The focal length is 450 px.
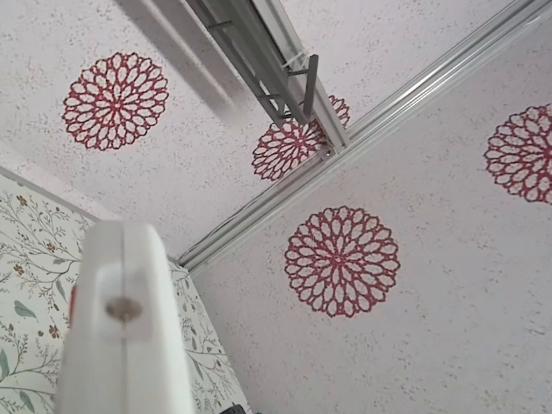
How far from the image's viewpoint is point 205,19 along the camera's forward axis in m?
0.515

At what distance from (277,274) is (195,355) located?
280 mm

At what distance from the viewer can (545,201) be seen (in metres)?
0.901

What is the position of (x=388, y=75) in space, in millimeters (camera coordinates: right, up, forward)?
(187, 228, 945)

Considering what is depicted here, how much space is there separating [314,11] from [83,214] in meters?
0.471

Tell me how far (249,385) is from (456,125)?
0.607m

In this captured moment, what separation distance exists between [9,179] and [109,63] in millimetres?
210

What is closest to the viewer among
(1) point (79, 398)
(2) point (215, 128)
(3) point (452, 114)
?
(1) point (79, 398)

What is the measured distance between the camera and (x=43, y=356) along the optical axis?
431 millimetres

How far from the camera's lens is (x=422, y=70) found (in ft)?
3.259

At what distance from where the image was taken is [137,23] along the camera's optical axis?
576 mm

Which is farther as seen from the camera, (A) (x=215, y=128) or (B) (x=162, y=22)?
(A) (x=215, y=128)

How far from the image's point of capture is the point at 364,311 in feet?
3.033

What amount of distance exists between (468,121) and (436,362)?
409mm

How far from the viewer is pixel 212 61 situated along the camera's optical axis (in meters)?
0.696

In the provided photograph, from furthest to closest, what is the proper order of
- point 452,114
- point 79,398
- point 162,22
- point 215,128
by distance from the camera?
1. point 452,114
2. point 215,128
3. point 162,22
4. point 79,398

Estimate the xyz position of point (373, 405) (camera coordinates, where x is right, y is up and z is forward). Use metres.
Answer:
(0.149, -0.320, 0.871)

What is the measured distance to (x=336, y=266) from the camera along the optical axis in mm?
968

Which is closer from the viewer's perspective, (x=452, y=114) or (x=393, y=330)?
(x=393, y=330)

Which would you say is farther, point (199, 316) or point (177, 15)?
point (199, 316)

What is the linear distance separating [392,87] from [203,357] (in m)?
0.602

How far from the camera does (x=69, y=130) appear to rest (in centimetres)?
62.5

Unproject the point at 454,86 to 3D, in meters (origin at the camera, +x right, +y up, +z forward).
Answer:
(0.310, 0.214, 1.006)
